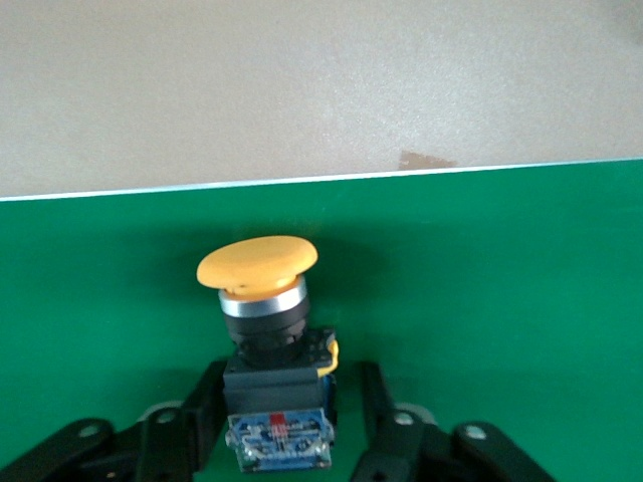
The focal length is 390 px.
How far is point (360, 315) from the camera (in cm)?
14.7
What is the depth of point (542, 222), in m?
0.14
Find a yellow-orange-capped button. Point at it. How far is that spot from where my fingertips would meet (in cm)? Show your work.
Where the fingertips would meet: at (298, 384), depth ≈ 16.4 cm
Yellow-orange-capped button: at (255, 268), depth ≈ 12.1 cm
Forward = object depth - fingertip depth = 12.1 - 16.4 = -4.3 cm
Right of the fingertips ≈ -1.0 cm
Down from the fingertips ≈ -5.2 cm
Straight-line distance = √(forward² + right² + down²) = √((-4.3)² + (-1.0)² + (-5.2)²) = 6.8 cm
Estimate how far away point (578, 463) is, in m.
0.15
